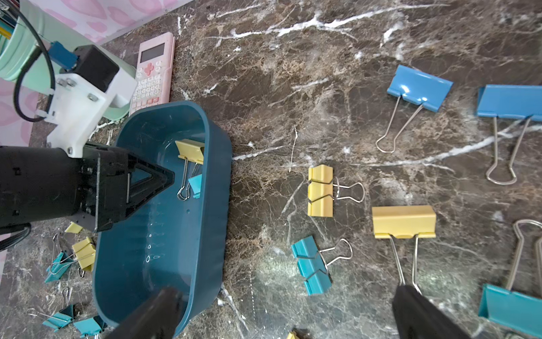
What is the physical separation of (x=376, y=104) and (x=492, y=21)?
0.408 ft

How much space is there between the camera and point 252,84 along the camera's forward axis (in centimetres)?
32.0

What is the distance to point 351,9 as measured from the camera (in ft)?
0.899

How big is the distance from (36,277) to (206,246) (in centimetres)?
47.5

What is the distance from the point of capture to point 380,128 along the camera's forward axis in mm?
236

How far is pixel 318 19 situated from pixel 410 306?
0.312 m

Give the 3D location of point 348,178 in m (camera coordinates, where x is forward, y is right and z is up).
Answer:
(0.241, 0.085, -0.009)

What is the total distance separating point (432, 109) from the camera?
0.212 m

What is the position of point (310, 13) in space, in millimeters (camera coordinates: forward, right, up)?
(299, 54, 193)

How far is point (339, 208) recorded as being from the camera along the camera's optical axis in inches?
9.44

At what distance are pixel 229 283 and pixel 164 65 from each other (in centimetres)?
33.7

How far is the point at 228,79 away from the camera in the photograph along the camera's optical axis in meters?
0.342

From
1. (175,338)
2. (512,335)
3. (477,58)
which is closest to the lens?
(512,335)

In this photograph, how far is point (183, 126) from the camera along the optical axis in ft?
1.098

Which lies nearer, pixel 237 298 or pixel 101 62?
pixel 101 62

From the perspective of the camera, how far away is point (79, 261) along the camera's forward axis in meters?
0.385

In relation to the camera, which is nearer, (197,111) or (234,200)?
(197,111)

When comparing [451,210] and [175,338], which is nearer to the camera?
[451,210]

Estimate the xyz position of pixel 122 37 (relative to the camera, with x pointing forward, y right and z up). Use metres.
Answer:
(0.490, -0.308, 0.257)

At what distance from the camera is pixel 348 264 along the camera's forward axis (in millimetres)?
226

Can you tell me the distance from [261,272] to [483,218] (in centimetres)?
22.4

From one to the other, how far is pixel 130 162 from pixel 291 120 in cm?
18.1

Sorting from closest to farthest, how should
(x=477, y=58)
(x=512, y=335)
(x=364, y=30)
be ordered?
1. (x=512, y=335)
2. (x=477, y=58)
3. (x=364, y=30)
